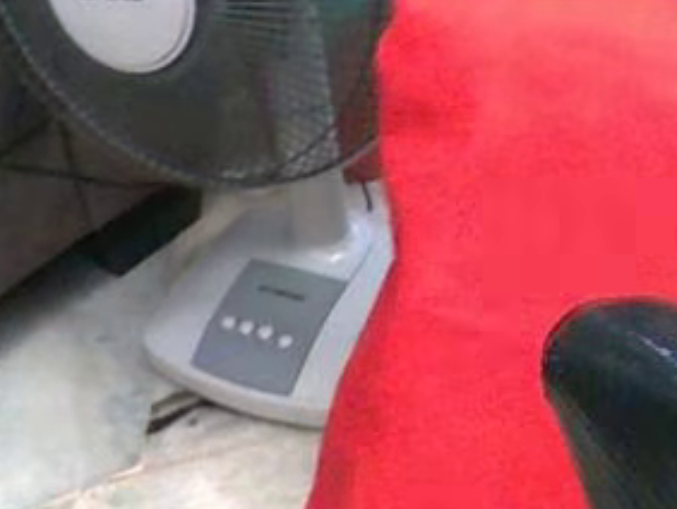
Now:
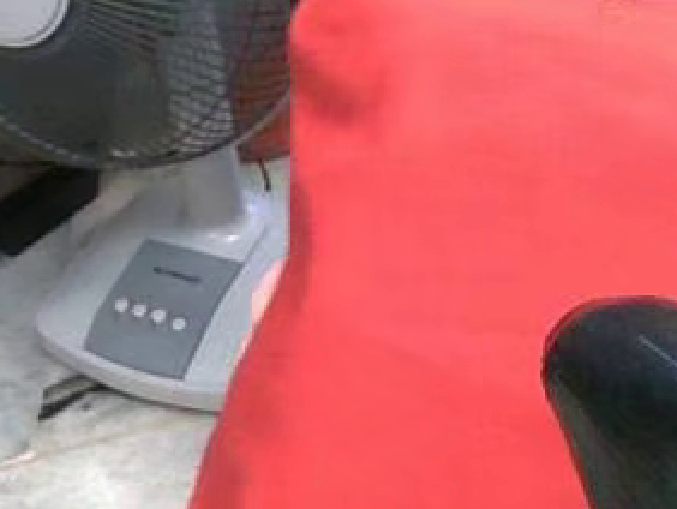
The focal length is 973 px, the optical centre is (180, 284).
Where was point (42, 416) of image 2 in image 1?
[150, 431]
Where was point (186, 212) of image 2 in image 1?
[290, 232]
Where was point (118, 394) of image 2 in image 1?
[225, 410]
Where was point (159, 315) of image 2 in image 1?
[265, 332]
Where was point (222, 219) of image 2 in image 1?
[326, 238]
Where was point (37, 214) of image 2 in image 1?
[143, 235]
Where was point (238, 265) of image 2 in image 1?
[344, 283]
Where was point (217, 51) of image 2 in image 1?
[332, 73]
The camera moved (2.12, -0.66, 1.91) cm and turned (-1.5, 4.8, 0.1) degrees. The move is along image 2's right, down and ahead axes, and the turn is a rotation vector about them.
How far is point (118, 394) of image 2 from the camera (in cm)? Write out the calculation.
In image 1: (225, 410)
Lens distortion: small
Corrected for the turn = (225, 410) rotated by (1.5, -4.8, -0.1) degrees = (144, 384)
Shift in x = 144 - 118 = 26 px
Pixels from centre = 144 - 180 = -36 px
Depth = (focal length × move right - pixels from centre × move ahead) / shift = (973 × 2.12 - (-36) × 1.91) / 26 = (2062.76 - (-68.76)) / 26 = 2131.52 / 26 = 82.0 cm
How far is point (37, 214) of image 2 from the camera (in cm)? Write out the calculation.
In image 1: (143, 235)
Lens distortion: small
Corrected for the turn = (143, 235) rotated by (1.5, -4.8, -0.1) degrees = (61, 209)
Shift in x = 61 - 37 = 24 px
Pixels from centre = 61 - 180 = -119 px
Depth = (focal length × move right - pixels from centre × move ahead) / shift = (973 × 2.12 - (-119) × 1.91) / 24 = (2062.76 - (-227.29)) / 24 = 2290.05 / 24 = 95.4 cm
